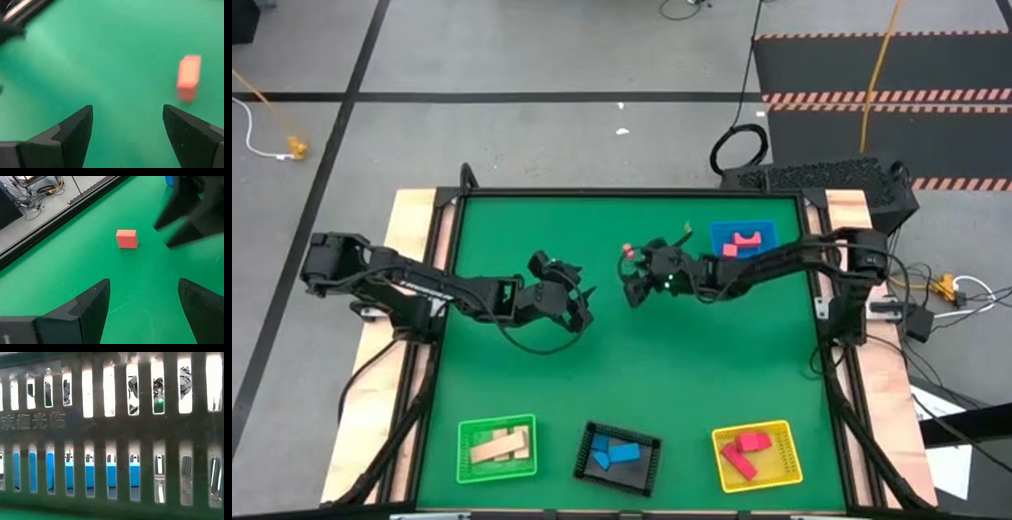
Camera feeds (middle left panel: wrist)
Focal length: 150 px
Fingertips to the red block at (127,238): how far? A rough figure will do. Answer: The gap is 15 cm.
